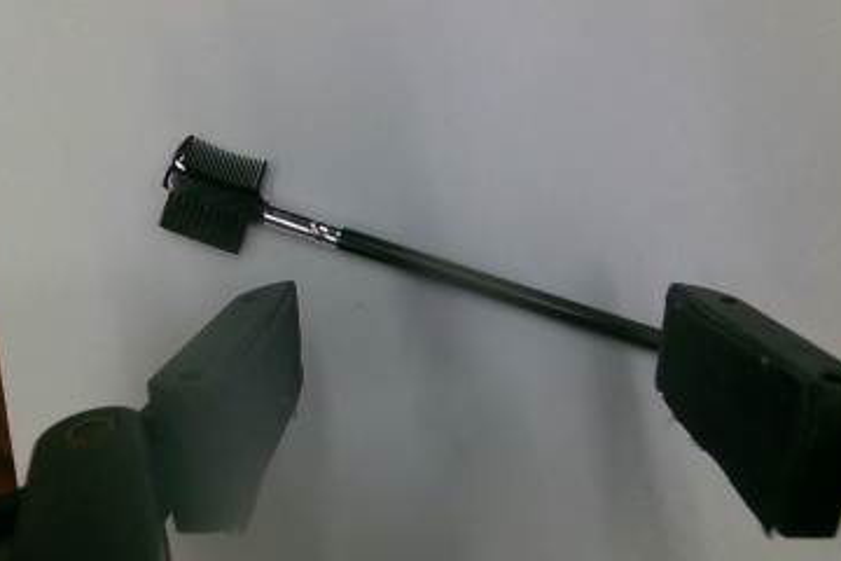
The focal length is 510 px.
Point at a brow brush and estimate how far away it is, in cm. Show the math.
Position in the image: (213, 181)
Opposite edges: (164, 177), (641, 347)
Span in pixels = sqrt((641 - 164)^2 + (347 - 177)^2) = 506 px
Physical span ≈ 13.1 cm
Distance from the camera = focal length * physical span / span in pixels = 510 * 13.1 / 506 = 13.2 cm
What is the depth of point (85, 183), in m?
0.14
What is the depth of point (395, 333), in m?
0.13
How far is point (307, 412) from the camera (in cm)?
13.7
